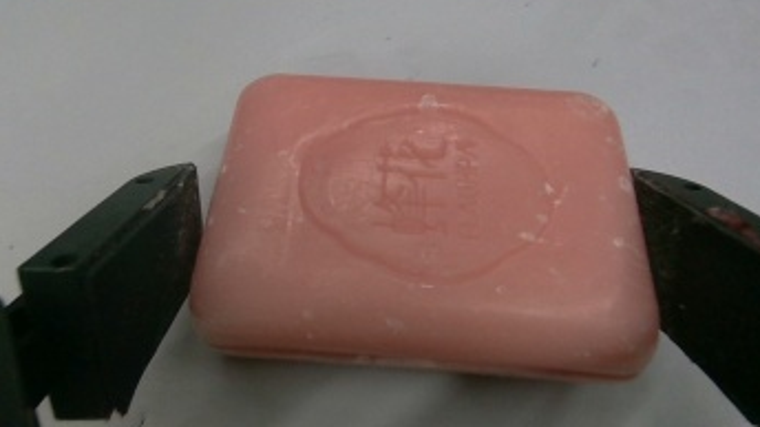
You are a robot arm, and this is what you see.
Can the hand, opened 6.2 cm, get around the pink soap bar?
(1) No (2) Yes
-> (2)
